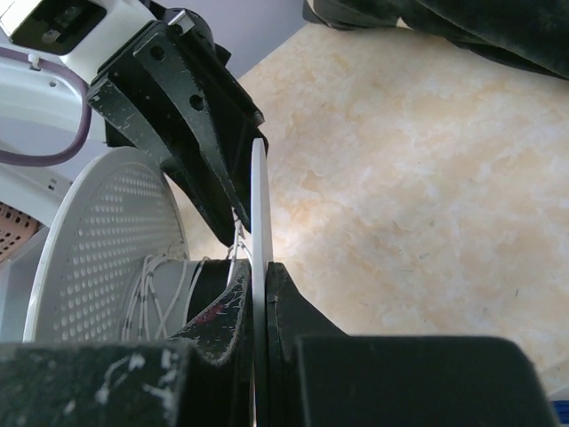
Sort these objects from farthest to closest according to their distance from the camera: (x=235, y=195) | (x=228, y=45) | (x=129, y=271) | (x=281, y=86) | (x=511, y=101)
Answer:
(x=228, y=45)
(x=281, y=86)
(x=511, y=101)
(x=235, y=195)
(x=129, y=271)

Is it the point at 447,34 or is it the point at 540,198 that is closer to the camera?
the point at 540,198

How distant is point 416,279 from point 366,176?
0.15 metres

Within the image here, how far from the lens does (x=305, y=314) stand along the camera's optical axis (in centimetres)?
9.2

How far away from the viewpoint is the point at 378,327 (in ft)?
1.32

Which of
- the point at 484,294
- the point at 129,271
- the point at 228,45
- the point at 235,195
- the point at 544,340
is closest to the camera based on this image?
the point at 129,271

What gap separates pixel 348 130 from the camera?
1.777 feet

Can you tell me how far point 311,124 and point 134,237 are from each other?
44.6 centimetres

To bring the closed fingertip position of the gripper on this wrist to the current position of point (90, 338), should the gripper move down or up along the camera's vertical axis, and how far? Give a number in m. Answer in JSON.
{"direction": "down", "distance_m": 0.023}

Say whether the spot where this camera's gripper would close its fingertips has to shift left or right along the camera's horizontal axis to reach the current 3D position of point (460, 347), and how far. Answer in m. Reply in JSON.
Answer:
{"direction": "right", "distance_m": 0.023}

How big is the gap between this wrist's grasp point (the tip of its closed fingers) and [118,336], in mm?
69

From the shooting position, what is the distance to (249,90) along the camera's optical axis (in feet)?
2.34

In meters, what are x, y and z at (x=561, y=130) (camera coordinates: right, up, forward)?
(0.284, 0.085, 0.396)

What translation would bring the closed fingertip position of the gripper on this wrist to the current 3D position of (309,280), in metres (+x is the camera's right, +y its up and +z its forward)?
(0.038, -0.060, 0.320)

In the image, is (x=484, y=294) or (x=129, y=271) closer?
(x=129, y=271)

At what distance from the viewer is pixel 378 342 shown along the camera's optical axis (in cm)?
3.4

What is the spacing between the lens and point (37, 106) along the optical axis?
32.8 cm

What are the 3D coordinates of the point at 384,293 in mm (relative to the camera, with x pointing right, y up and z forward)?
(107, -86, 415)

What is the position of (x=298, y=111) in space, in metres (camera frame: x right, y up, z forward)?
(0.022, 0.162, 0.615)

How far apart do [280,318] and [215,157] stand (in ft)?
0.48

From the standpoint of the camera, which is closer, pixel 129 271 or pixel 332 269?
pixel 129 271

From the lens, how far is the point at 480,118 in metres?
0.45

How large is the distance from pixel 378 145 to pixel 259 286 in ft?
1.40

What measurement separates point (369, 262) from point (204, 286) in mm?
296

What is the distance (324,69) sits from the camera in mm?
626

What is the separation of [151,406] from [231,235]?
19.7 centimetres

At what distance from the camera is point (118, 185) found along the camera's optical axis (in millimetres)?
164
